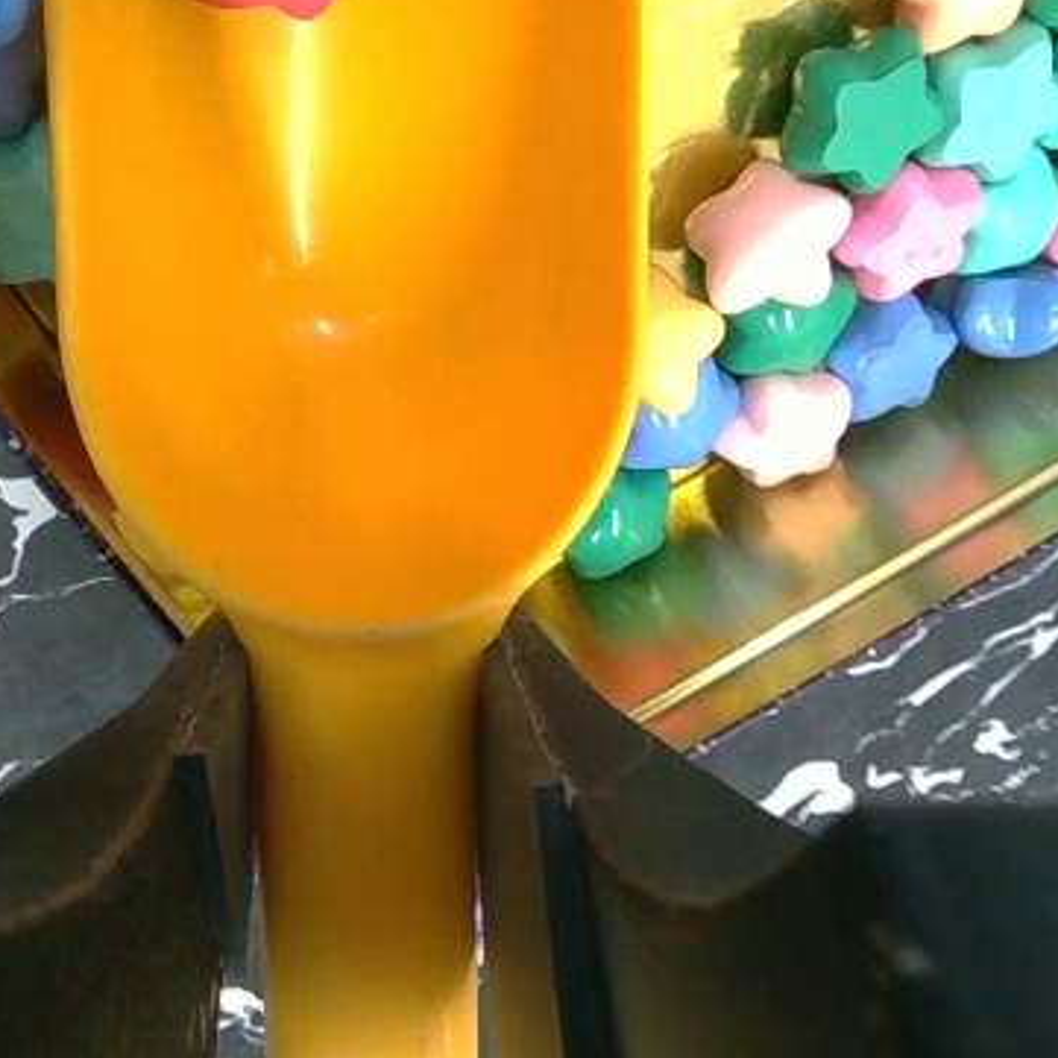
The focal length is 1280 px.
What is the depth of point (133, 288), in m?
0.134
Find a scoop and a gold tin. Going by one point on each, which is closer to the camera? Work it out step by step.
Scoop: at (353, 253), depth ≈ 15.1 cm
Gold tin: at (801, 567), depth ≈ 21.5 cm
Depths: 15.1 < 21.5
Closer to the camera: scoop
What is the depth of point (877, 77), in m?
0.178
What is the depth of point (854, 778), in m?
0.319
